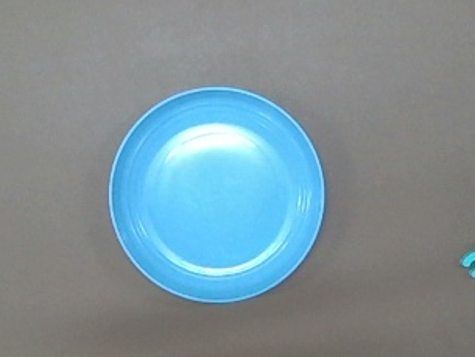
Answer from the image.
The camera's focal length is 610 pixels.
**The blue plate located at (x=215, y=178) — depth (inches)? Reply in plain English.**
In this image, the depth of the blue plate located at (x=215, y=178) is roughly 22.4 in.

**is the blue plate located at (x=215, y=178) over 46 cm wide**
no

